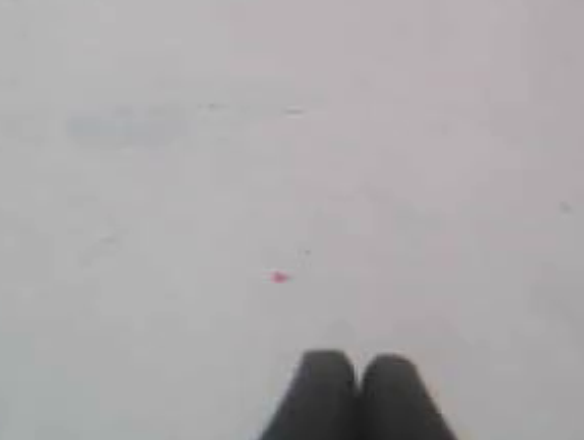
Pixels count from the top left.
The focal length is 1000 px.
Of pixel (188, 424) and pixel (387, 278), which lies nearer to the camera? pixel (188, 424)
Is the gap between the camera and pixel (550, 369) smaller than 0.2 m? no
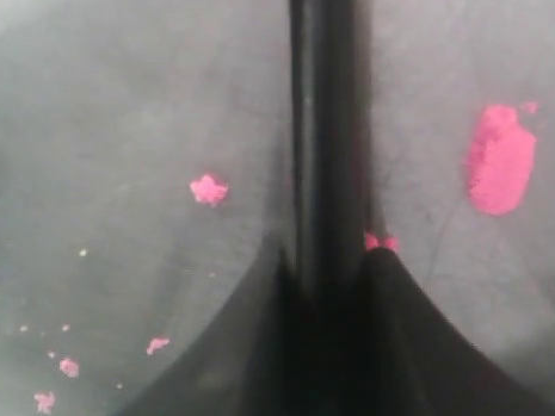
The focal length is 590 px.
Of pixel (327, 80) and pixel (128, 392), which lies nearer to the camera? pixel (327, 80)
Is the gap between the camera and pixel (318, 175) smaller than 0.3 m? yes
